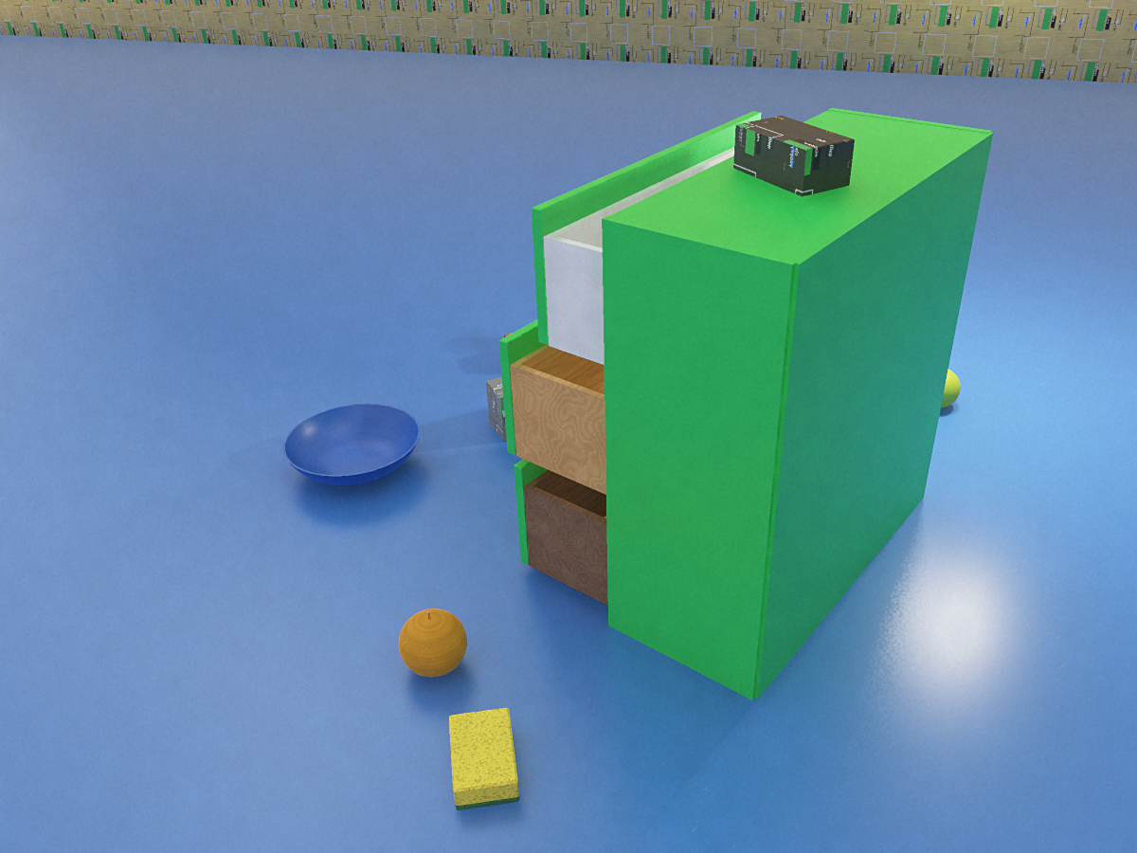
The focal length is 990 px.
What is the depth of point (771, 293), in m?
0.802
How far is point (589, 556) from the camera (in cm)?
113.2
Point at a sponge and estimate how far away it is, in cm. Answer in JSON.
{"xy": [482, 759], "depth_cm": 94.4}
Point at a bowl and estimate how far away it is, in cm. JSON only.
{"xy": [351, 443], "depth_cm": 147.9}
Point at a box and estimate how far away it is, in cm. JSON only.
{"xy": [793, 154], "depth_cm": 90.7}
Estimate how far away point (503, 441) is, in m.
1.476
